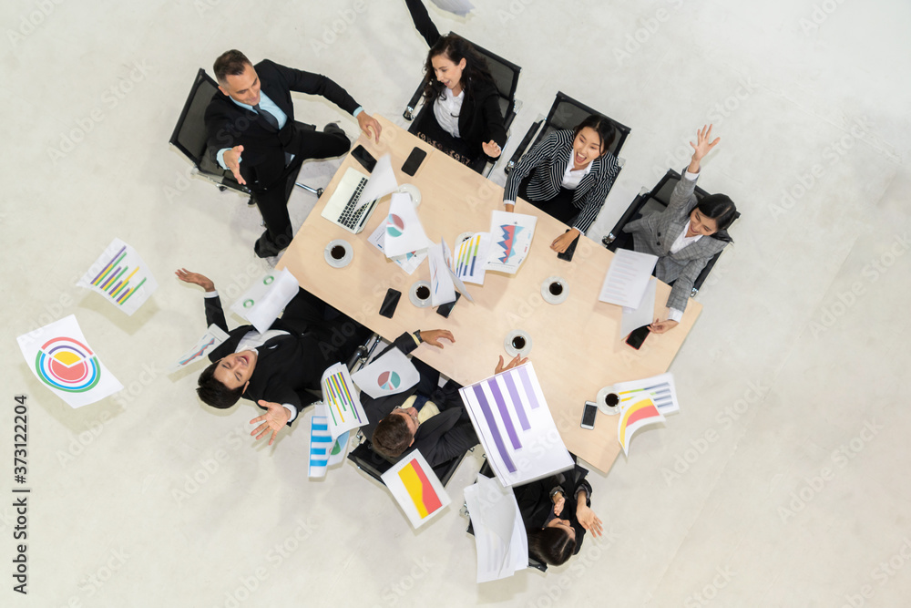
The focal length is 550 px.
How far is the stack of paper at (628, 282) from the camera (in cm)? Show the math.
Endpoints: (637, 252), (617, 305)
Actual size ≈ 25.5 cm
Size in the image = sqrt((637 - 617)^2 + (305 - 252)^2) = 57 px
Depth = focal length * actual size / size in the image = 550 * 25.5 / 57 = 246.1 cm
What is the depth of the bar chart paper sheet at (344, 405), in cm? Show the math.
Endpoints: (327, 368), (351, 430)
Actual size ≈ 29.2 cm
Size in the image = sqrt((351 - 327)^2 + (430 - 368)^2) = 66 px
Depth = focal length * actual size / size in the image = 550 * 29.2 / 66 = 243.3 cm
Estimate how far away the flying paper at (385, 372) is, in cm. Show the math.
Endpoints: (362, 391), (410, 359)
Actual size ≈ 25.6 cm
Size in the image = sqrt((410 - 362)^2 + (391 - 359)^2) = 58 px
Depth = focal length * actual size / size in the image = 550 * 25.6 / 58 = 242.8 cm
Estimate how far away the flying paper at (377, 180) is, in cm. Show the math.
Endpoints: (385, 153), (359, 208)
Actual size ≈ 26.2 cm
Size in the image = sqrt((385 - 359)^2 + (208 - 153)^2) = 61 px
Depth = focal length * actual size / size in the image = 550 * 26.2 / 61 = 236.2 cm
